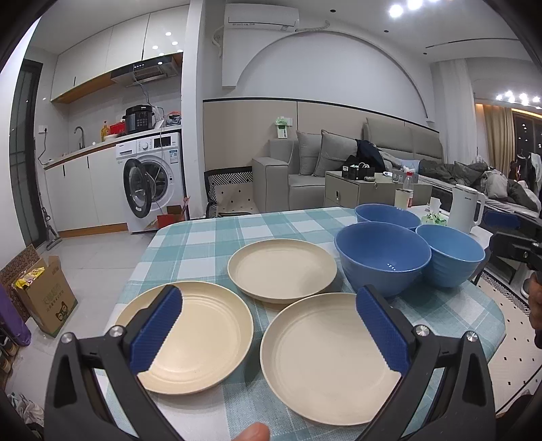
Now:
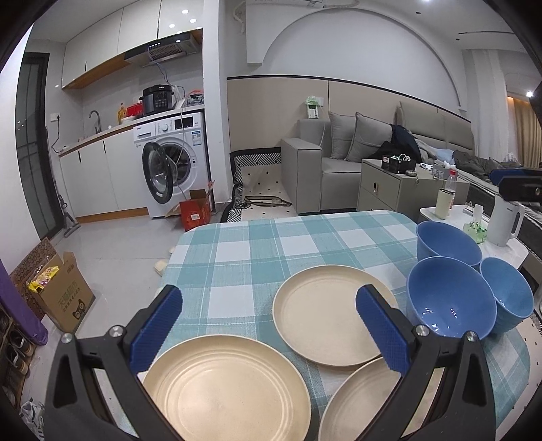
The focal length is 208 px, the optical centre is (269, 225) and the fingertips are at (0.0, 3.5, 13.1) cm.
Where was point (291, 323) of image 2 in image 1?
[245, 277]
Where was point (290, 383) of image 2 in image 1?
[236, 311]
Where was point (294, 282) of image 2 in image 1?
[249, 250]
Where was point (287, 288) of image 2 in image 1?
[242, 254]
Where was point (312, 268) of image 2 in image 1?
[264, 241]
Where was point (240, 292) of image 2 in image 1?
[204, 261]
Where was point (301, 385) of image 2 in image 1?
[246, 312]
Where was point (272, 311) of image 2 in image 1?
[228, 268]
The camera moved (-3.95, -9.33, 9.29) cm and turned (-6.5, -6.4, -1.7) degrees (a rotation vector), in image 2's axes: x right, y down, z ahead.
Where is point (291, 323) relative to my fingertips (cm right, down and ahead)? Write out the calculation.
Same point in image 1: (245, 277)
Lens distortion: too large to triangulate
Depth by eye ≈ 28.2 cm
Right of the camera ≈ 3.3 cm
Down from the camera ≈ 14.5 cm
Offset = (right, down, depth) - fingertips = (3.3, 14.5, 28.2) - (0.0, 3.5, 13.1) = (3.3, 11.0, 15.1) cm
Would closing now pinch that exact spot? no
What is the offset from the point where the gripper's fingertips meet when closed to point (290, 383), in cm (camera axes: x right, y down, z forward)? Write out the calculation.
Same point in image 1: (236, 311)
Lens distortion: too large to triangulate
Depth by eye ≈ 19.0 cm
Right of the camera ≈ 2.4 cm
Down from the camera ≈ 18.3 cm
Offset = (right, down, depth) - fingertips = (2.4, 18.3, 19.0) - (0.0, 3.5, 13.1) = (2.4, 14.8, 5.9) cm
Would closing now pinch that exact spot? no
